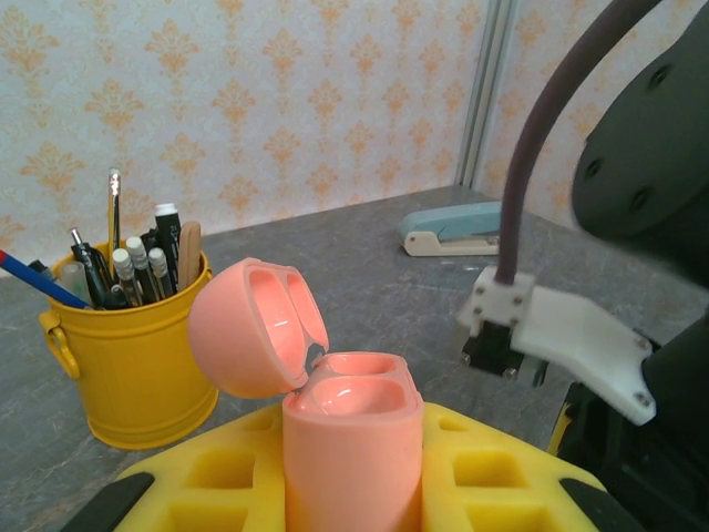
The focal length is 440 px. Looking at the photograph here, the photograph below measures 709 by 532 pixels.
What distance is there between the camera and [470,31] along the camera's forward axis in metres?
0.76

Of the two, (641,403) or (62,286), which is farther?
(62,286)

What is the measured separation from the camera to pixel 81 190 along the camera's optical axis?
50.1 cm

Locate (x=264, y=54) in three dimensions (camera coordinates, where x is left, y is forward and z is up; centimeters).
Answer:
(11.0, 56.4, 27.6)

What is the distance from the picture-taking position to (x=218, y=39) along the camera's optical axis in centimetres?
52.3

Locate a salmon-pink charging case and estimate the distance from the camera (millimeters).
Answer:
[351, 444], 56 millimeters

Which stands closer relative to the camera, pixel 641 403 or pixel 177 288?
pixel 641 403

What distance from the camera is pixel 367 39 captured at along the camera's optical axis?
0.65 meters

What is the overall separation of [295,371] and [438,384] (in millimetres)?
321

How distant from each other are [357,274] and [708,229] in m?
0.43

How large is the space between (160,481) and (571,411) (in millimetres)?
196

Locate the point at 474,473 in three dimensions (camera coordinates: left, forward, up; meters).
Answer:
(-0.020, 0.069, -0.033)

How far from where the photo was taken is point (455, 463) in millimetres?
67

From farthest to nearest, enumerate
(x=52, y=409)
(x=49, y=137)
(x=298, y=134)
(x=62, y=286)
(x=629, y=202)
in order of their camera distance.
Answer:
(x=298, y=134) → (x=49, y=137) → (x=52, y=409) → (x=62, y=286) → (x=629, y=202)

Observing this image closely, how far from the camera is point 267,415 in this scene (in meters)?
0.08

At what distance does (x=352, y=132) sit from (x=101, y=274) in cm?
50.0

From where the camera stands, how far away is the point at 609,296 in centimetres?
52.2

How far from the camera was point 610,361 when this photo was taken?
0.17m
